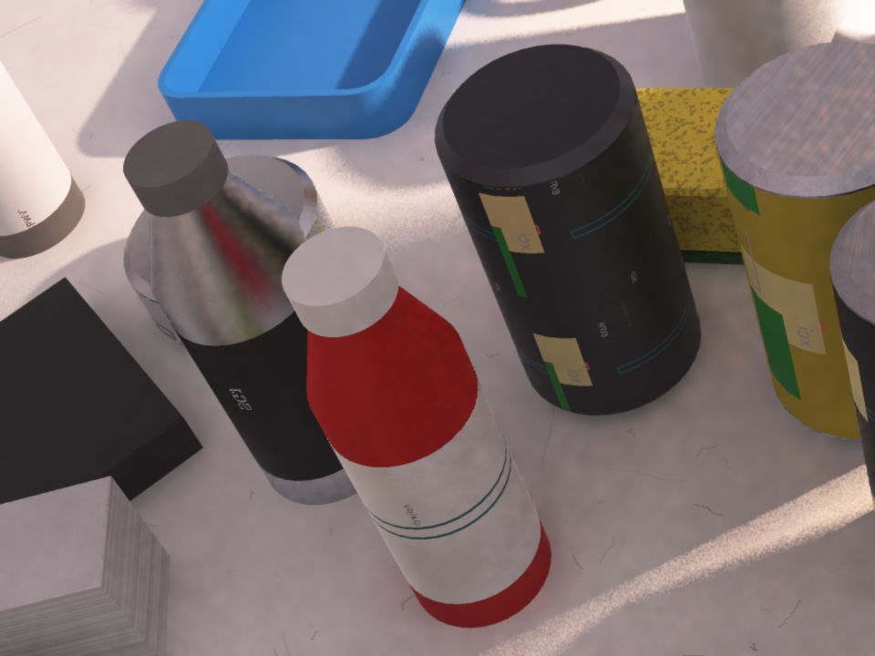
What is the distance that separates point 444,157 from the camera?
0.522 meters

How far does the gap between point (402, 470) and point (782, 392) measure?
0.479ft

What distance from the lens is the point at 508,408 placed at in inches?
23.79

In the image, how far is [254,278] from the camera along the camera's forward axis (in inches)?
20.64

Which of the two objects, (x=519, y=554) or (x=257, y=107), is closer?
(x=519, y=554)

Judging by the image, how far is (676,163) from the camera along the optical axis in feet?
1.990

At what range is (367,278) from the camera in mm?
448

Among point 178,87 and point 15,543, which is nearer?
point 15,543

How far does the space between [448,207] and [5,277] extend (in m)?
0.210

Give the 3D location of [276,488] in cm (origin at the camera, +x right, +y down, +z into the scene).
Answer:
(-5.9, 5.9, 60.7)

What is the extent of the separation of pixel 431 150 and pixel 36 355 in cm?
18.8

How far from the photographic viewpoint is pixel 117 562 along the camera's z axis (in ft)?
1.821

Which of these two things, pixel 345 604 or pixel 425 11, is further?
pixel 425 11

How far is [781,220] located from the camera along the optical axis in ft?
1.566

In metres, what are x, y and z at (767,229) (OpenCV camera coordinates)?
(0.097, -0.029, 0.485)

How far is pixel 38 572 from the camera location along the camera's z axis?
549 mm

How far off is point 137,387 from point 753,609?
0.257m
